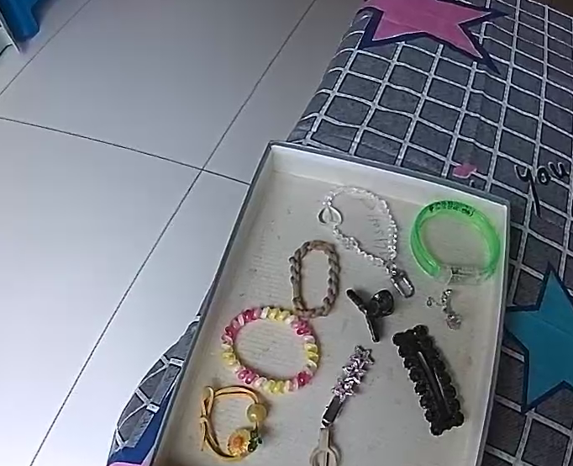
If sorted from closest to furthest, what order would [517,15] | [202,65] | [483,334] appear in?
[483,334] < [517,15] < [202,65]

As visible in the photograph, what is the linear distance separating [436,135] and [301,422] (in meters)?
0.302

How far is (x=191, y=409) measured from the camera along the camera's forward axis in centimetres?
34.2

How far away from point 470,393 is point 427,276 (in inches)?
3.84

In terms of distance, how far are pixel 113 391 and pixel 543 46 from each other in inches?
36.17

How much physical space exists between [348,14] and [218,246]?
0.896m

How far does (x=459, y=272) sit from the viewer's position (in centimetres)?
39.0

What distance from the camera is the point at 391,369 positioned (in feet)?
1.186

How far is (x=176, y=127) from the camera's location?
1.250 meters

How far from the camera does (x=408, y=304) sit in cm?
38.9

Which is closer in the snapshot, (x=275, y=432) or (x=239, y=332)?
(x=275, y=432)

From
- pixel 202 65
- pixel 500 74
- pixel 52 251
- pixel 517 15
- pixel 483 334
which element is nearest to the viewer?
pixel 483 334

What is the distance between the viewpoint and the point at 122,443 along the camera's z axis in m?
0.365

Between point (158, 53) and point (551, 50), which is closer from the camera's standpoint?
point (551, 50)

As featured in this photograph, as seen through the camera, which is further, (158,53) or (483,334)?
(158,53)

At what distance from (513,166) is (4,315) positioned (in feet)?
3.277

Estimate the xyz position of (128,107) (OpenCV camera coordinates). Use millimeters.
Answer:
(-398, -341, 1293)

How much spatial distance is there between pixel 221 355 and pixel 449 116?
330 mm

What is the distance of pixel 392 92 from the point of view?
0.518 m

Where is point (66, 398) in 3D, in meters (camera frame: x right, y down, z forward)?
(-0.423, 0.312, 0.900)

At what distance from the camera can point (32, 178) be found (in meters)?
1.176

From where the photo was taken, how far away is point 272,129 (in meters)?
1.244

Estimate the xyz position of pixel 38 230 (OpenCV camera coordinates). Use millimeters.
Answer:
(-564, -21, 1096)
